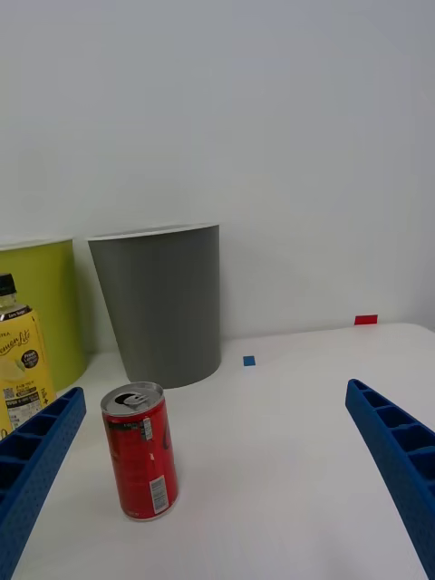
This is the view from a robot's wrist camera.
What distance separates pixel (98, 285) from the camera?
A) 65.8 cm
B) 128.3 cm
A)
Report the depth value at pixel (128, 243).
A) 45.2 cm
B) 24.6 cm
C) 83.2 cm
A)
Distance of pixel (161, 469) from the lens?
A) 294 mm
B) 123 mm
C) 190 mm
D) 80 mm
A)
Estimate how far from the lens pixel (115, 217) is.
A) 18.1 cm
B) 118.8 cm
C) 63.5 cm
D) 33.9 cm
C)
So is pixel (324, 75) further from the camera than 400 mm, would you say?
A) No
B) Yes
B)
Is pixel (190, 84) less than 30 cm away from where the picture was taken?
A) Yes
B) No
B)
